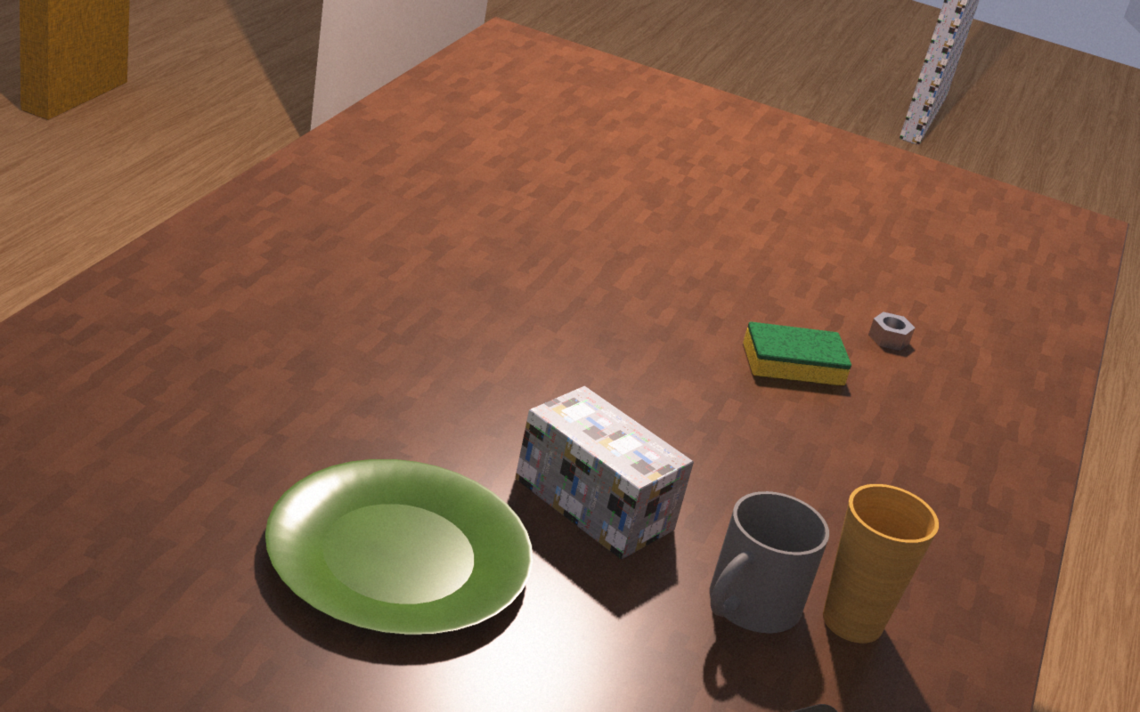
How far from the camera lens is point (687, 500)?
1301 mm

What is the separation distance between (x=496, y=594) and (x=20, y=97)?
9.192 feet

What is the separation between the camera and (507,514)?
1216mm

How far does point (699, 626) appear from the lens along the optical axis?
3.834 feet

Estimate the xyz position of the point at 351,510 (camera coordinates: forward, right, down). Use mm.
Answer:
(1202, -173, 122)

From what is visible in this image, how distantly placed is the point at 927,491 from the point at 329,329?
1.875 ft

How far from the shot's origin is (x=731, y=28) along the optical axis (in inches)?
194.68

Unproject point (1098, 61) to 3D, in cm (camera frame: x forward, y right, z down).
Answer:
(536.0, 186.6, -103.9)

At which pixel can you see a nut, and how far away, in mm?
(891,331), 1577 mm

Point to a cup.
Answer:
(876, 559)

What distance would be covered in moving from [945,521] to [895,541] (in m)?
0.245

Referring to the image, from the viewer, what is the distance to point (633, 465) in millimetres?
1203

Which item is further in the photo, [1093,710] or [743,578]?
[1093,710]

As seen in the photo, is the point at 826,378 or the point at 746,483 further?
the point at 826,378

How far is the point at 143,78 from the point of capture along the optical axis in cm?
382.1

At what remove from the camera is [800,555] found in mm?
1136

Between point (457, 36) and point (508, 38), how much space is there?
2.043 m

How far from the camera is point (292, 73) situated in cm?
401.5

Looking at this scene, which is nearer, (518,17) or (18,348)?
(18,348)
